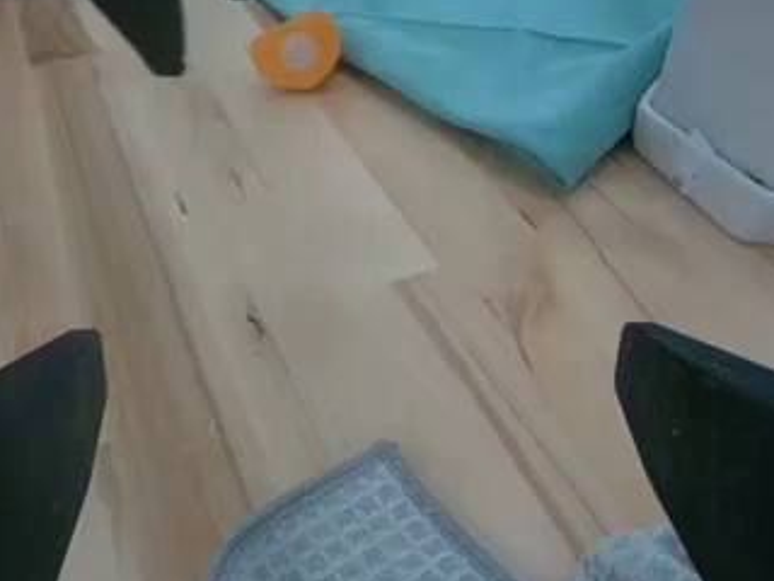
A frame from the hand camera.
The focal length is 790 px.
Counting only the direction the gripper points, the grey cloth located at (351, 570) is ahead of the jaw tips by 59 mm.
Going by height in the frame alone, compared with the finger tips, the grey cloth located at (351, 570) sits lower.
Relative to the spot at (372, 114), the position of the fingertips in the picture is lower.
